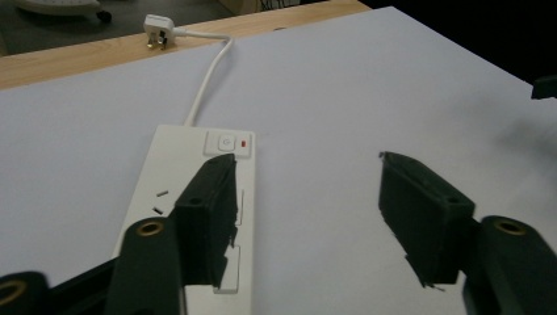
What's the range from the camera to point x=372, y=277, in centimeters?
20.7

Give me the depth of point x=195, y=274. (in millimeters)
72

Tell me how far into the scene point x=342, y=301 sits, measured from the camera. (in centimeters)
19.3

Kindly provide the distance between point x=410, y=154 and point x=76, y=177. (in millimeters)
309

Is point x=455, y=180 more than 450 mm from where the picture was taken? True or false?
false

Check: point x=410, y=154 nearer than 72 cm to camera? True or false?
true

